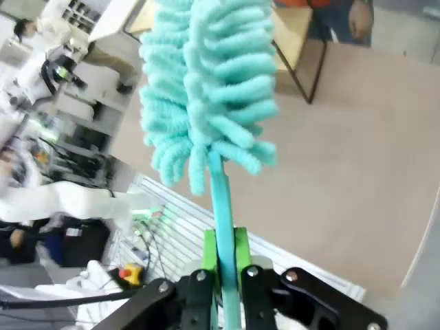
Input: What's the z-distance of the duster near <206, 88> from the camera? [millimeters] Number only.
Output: 110
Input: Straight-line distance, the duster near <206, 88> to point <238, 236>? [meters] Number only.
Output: 0.074
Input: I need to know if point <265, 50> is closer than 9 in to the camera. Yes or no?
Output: yes
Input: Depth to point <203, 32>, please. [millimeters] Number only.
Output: 104
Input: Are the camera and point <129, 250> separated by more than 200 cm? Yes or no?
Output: no
